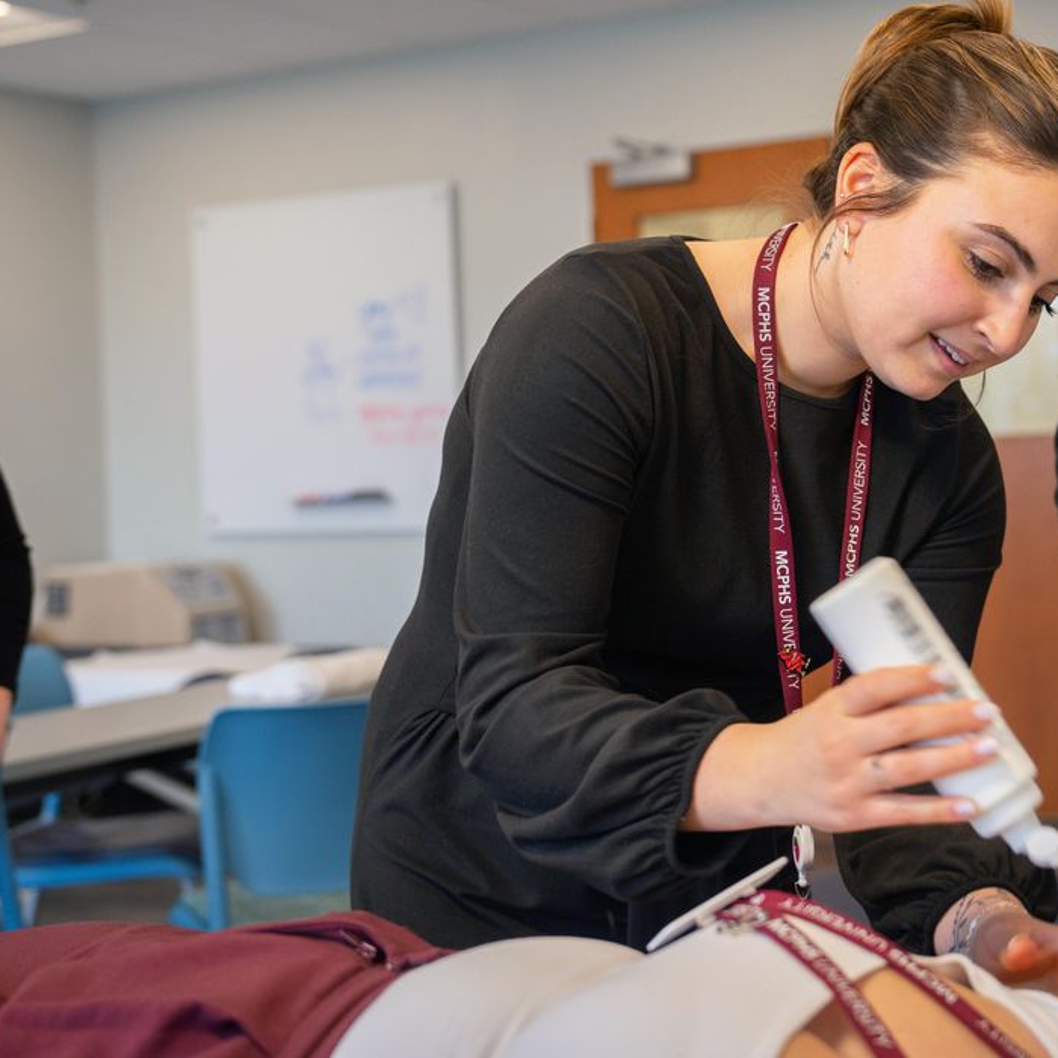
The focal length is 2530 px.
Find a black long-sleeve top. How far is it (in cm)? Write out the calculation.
Location: (641, 618)
Edge pixels: (488, 940), (748, 358)
Size in the image = √((748 − 488)² + (940 − 358)²) = 637 px
Physical size ≈ 50.7 cm
Distance = focal length × physical size / size in the image = 2530 × 50.7 / 637 = 201.4 cm
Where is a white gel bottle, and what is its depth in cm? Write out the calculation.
Location: (918, 637)
Edge pixels: (850, 576), (1057, 866)
Size in the image = √((1057 − 850)² + (866 − 576)²) = 356 px
Physical size ≈ 23.1 cm
Distance = focal length × physical size / size in the image = 2530 × 23.1 / 356 = 164.2 cm
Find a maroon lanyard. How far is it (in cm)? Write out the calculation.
Location: (776, 484)
Edge pixels: (786, 224), (798, 706)
Size in the image = √((798 − 786)² + (706 − 224)²) = 482 px
Physical size ≈ 38.8 cm
Distance = focal length × physical size / size in the image = 2530 × 38.8 / 482 = 203.7 cm
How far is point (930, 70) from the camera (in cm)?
195.4
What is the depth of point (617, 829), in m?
1.781
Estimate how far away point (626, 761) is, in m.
1.761
